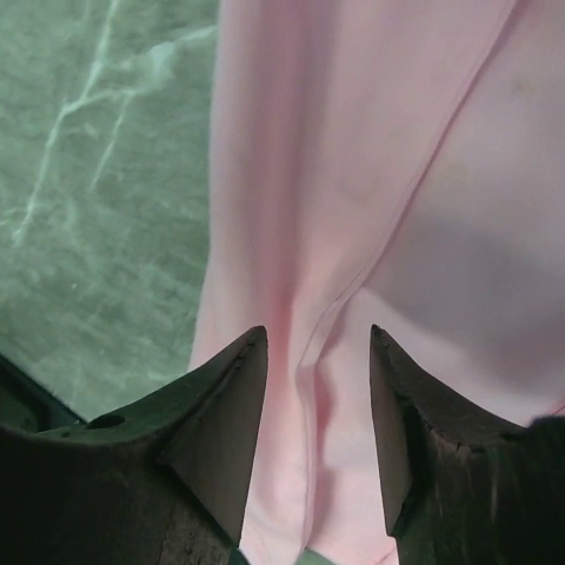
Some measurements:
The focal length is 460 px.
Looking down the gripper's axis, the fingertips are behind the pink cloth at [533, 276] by 0.015 m.
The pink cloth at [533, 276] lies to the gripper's right.
